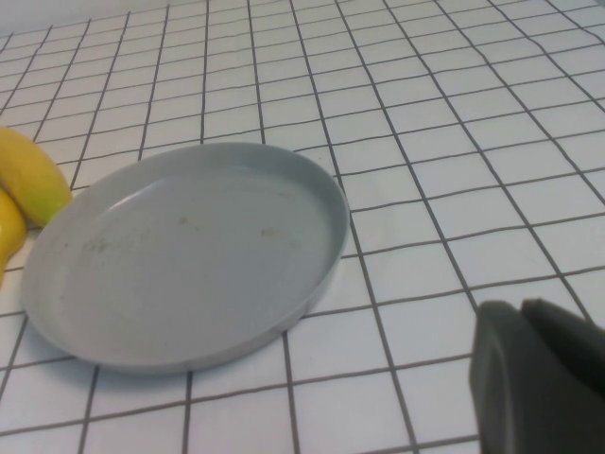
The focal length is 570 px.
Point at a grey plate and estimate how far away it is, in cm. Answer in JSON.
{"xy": [190, 246], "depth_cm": 35.4}
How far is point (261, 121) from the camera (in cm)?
46.3
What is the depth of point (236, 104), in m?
0.49
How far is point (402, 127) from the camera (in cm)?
42.8
